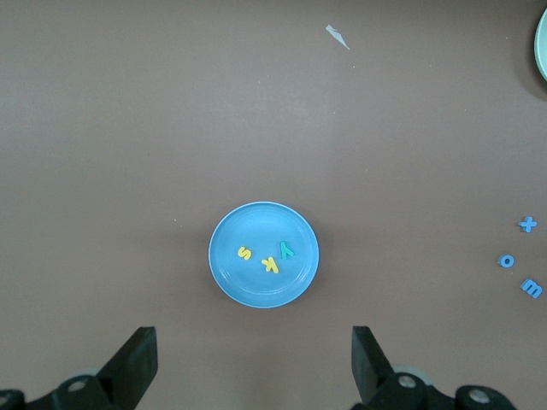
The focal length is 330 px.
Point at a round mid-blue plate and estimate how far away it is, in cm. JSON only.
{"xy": [262, 247], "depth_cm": 61.2}
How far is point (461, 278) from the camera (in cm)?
63.2
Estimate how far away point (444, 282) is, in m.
0.63
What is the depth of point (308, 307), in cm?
63.6
